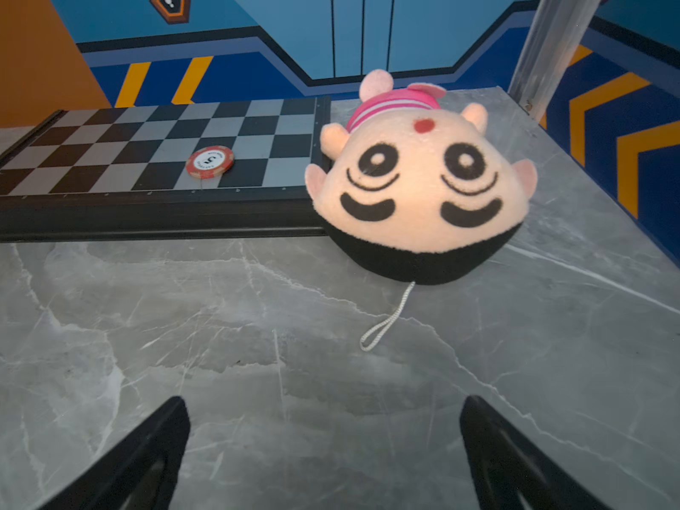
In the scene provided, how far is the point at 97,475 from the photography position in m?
0.061

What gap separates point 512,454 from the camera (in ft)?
0.240

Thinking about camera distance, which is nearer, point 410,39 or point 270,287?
point 270,287

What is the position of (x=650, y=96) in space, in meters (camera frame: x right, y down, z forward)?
(0.290, -0.140, 0.282)

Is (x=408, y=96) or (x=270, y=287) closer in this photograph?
(x=270, y=287)

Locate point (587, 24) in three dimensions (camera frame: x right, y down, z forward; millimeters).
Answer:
(278, -244, 333)

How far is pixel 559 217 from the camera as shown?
24.1 centimetres

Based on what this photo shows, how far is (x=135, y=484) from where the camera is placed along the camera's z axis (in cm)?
6.9

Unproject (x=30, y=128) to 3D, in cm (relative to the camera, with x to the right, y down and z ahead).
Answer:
(-43.3, -16.6, 36.9)

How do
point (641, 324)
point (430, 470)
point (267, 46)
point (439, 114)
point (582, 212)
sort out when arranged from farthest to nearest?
1. point (267, 46)
2. point (582, 212)
3. point (641, 324)
4. point (439, 114)
5. point (430, 470)

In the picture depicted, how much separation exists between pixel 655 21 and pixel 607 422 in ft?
1.114

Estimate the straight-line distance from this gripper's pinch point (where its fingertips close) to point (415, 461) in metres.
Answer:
0.082

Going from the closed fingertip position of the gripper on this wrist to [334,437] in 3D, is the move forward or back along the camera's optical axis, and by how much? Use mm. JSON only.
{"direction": "forward", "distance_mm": 56}

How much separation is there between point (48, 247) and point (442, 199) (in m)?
0.317

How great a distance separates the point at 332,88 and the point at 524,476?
431 millimetres

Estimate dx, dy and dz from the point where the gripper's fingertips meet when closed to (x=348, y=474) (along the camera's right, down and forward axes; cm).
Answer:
(1.0, 5.2, 4.7)

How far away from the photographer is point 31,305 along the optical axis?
200 mm

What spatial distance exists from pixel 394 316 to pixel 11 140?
0.525 m

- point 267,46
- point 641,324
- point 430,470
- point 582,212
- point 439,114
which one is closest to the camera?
point 430,470

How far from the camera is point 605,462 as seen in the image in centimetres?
14.7

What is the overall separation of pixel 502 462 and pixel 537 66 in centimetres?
46.6

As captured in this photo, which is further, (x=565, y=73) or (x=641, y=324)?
(x=565, y=73)

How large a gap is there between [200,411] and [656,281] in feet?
0.986

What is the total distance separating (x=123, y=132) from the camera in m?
0.273

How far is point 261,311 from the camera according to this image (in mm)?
195

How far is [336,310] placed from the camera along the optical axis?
195 millimetres

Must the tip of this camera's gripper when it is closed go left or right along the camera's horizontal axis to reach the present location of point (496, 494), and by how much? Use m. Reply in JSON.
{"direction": "right", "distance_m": 0.049}
